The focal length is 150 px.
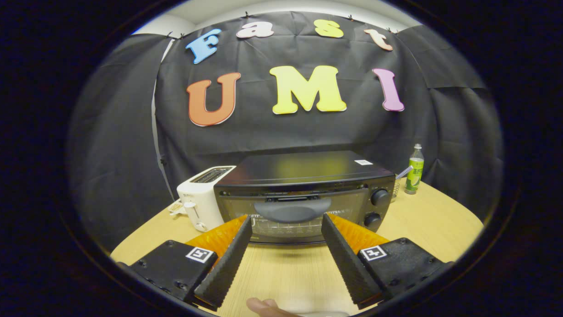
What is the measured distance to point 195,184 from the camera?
12.22 inches

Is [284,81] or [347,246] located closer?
[347,246]

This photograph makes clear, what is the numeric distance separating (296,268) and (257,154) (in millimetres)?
529

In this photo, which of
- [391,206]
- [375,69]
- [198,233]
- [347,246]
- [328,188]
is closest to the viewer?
[347,246]

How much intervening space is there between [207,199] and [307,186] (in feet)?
0.710

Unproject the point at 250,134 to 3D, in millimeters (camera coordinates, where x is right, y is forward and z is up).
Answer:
(-138, 653, 121)

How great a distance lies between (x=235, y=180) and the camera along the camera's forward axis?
254 millimetres

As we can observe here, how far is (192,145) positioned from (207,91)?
33.2cm

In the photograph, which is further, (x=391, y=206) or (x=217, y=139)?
(x=217, y=139)

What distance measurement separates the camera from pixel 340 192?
0.721ft

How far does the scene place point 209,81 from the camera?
64.6cm

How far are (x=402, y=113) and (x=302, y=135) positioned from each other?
0.607m

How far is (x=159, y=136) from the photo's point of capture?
0.643m

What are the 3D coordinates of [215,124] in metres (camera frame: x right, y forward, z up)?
(-0.317, 0.654, 0.189)

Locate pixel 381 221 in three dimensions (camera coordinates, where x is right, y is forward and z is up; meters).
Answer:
(0.207, 0.232, -0.148)

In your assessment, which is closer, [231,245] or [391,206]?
[231,245]

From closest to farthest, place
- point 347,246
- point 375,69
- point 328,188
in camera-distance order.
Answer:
point 347,246 → point 328,188 → point 375,69

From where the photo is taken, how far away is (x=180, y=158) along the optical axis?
66.5cm

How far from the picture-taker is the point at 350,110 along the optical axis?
0.629 metres

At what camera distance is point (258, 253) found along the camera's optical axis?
25.8cm

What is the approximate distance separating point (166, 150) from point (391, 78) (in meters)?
1.366

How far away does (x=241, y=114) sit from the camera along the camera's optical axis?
0.652 meters

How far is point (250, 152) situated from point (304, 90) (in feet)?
1.402
